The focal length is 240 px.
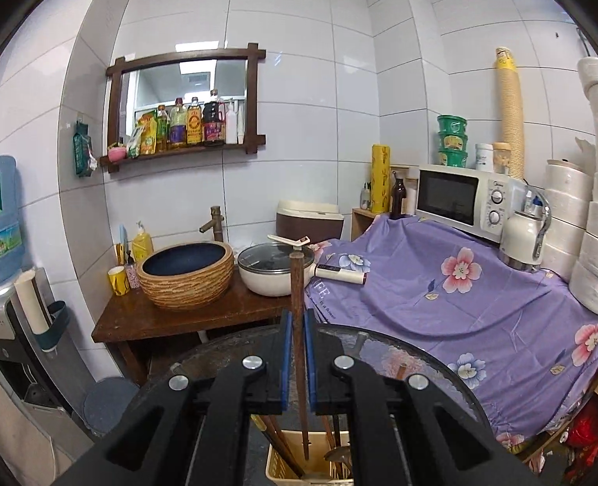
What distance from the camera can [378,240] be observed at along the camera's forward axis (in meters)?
1.073

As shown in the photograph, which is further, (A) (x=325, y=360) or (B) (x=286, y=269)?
(B) (x=286, y=269)

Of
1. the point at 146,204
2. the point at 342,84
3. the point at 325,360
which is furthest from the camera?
the point at 342,84

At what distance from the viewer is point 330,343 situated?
91 mm

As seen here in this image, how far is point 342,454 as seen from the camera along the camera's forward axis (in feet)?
0.604

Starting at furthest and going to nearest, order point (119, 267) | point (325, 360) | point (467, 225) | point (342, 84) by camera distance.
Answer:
point (342, 84)
point (119, 267)
point (467, 225)
point (325, 360)

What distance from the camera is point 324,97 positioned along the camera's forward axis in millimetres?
1112

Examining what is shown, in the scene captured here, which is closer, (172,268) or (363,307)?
(363,307)

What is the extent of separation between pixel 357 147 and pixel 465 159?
61.3 cm

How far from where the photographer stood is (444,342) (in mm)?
635

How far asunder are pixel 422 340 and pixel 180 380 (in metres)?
0.803

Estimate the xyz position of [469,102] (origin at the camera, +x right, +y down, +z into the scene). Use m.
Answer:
(0.910, -0.770, 0.875)

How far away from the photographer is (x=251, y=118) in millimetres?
994

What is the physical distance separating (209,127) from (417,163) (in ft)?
3.258

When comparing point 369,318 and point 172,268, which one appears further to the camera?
point 172,268

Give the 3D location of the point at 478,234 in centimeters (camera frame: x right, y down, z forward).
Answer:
(67.4, -4.1, 72.1)

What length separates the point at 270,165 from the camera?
1.127 meters

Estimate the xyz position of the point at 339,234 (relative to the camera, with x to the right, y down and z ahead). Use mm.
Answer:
(188, -39, 1107)

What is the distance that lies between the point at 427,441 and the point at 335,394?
33mm

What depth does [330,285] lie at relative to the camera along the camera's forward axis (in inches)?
33.72

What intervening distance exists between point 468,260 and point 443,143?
0.532 metres

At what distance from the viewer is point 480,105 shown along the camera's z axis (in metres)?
0.823

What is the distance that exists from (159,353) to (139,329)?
0.326m
